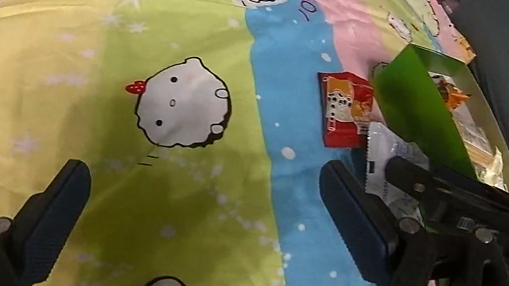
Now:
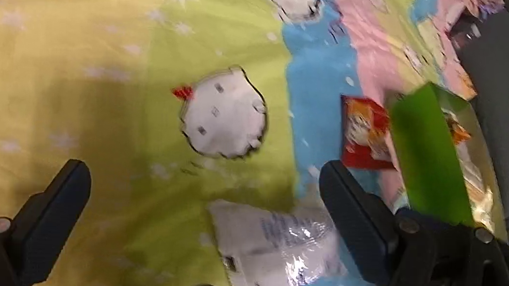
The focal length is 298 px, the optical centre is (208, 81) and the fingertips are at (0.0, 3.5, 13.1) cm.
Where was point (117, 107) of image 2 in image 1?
[73, 109]
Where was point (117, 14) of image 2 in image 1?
[72, 24]
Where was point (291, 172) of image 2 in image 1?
[261, 155]
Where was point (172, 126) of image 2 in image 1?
[128, 122]
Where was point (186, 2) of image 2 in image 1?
[139, 2]
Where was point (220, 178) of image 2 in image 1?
[178, 167]
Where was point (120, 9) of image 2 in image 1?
[74, 18]
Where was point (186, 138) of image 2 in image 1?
[143, 132]
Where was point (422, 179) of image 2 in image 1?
[418, 148]
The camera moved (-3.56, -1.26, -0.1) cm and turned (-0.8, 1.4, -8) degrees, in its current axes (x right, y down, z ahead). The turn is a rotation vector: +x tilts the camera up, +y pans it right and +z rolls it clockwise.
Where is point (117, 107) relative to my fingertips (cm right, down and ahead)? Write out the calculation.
Match in image 1: (73, 109)
Lens distortion: too large to triangulate
Depth by eye ≈ 16.9 cm
Right of the camera = (x - centre x) · depth / focal length = (117 - 208) · 16.9 / 298 = -5.2 cm
Down from the camera = (y - centre y) · depth / focal length = (107 - 81) · 16.9 / 298 = 1.5 cm
From the fingertips = (right, down, depth) - fingertips = (-5.2, 1.5, 16.9) - (0.0, 3.5, 13.1) = (-5.2, -2.0, 3.8) cm
Between the fingers? no
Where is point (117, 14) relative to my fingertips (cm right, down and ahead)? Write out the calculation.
Match in image 1: (72, 24)
Lens distortion: too large to triangulate
Depth by eye ≈ 20.2 cm
Right of the camera ≈ -6.5 cm
Down from the camera ≈ -4.8 cm
From the fingertips = (right, down, depth) - fingertips = (-6.5, -4.8, 20.2) - (0.0, 3.5, 13.1) = (-6.5, -8.3, 7.1) cm
Between the fingers? no
